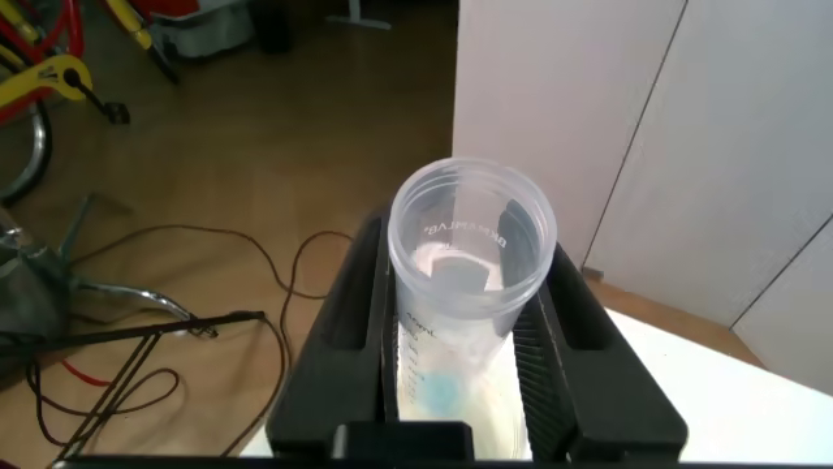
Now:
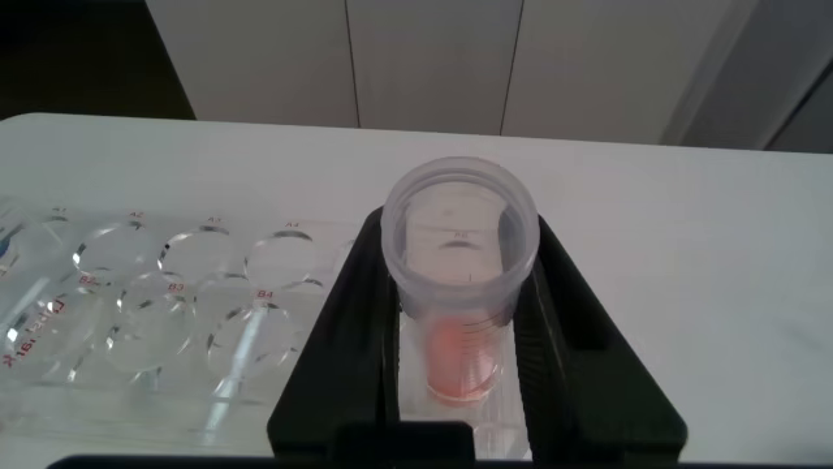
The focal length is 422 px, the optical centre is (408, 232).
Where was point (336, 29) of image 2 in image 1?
[619, 118]
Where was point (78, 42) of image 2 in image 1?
[323, 54]
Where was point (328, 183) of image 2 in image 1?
out of view
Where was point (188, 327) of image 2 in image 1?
out of view
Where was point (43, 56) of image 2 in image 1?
[295, 62]
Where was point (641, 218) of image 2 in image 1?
out of view
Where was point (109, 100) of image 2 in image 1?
[338, 112]
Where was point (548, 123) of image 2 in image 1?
out of view
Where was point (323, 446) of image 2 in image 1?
on the gripper
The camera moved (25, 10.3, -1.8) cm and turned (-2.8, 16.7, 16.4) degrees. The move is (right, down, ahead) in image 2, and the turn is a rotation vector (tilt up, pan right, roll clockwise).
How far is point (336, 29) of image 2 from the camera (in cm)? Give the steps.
In image 1: (619, 118)
Lens distortion: small
Corrected for the turn = (619, 118) rotated by (2.8, -16.7, -16.4) degrees = (446, 71)
Parallax in x = 446 - 336 = 110 px
Pixels from centre = 446 - 408 = 38 px
Depth = (focal length * move right - pixels from centre * move ahead) / parallax = (422 * 25 - 38 * (-1.8)) / 110 = (10550 - (-68.4)) / 110 = 10618.4 / 110 = 96.5 cm
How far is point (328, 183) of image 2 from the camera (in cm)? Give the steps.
In image 1: out of view, so can't triangulate
Depth: about 29.6 cm
